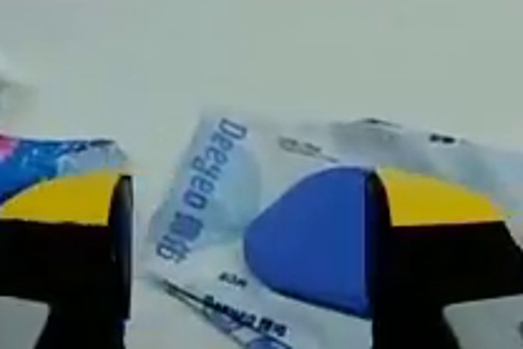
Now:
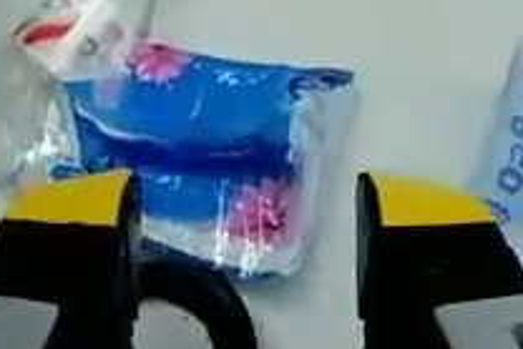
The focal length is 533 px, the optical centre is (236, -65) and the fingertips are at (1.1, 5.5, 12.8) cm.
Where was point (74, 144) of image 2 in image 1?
out of view
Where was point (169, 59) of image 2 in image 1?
[5, 143]
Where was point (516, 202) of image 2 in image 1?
[205, 216]
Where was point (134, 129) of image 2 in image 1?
out of view
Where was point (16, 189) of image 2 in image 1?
out of view
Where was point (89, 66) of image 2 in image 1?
out of view
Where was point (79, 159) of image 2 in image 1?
out of view
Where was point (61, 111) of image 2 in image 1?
out of view
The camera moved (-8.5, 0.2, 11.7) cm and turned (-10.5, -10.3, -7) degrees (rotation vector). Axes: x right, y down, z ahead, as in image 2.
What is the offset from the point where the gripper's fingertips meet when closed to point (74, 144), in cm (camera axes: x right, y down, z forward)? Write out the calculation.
Match in image 1: out of view, so can't triangulate
Depth by eye: about 24.1 cm
Right of the camera: about -8.1 cm
Down from the camera: about 10.4 cm
Offset = (right, down, depth) - fingertips = (-8.1, 10.4, 24.1) - (1.1, 5.5, 12.8) = (-9.2, 4.9, 11.3) cm
If I closed now, would that point be between the fingertips? no
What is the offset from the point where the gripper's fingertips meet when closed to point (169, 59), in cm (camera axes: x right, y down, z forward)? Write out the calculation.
Match in image 1: (5, 143)
Lens distortion: too large to triangulate
Depth by eye: about 28.5 cm
Right of the camera: about -3.7 cm
Down from the camera: about 6.8 cm
Offset = (right, down, depth) - fingertips = (-3.7, 6.8, 28.5) - (1.1, 5.5, 12.8) = (-4.8, 1.3, 15.7) cm
If I closed now, would that point be between the fingertips? no
